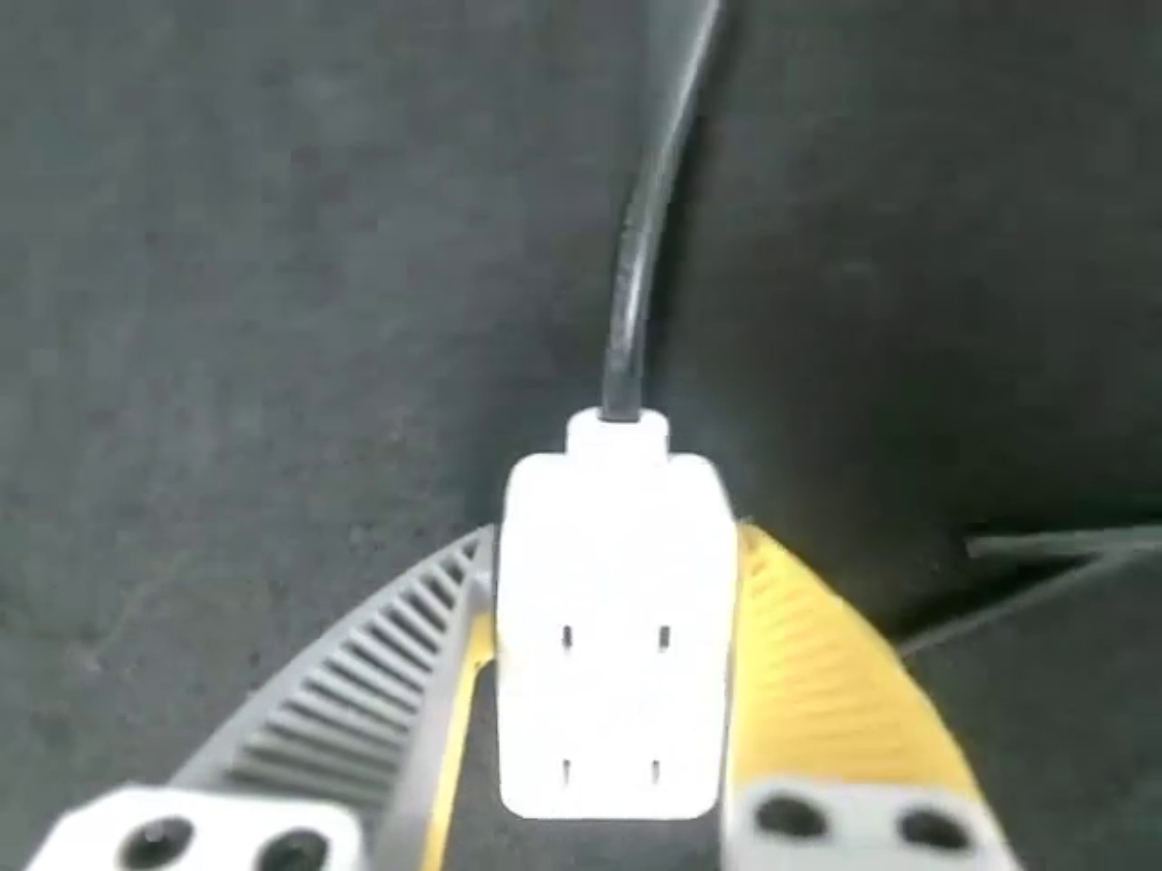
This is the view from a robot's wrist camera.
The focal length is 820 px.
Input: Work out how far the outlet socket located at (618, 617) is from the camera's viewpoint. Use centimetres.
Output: 9.3 centimetres
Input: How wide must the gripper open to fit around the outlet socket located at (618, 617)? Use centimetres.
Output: 2.7 centimetres
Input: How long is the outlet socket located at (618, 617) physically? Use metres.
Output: 0.050 metres
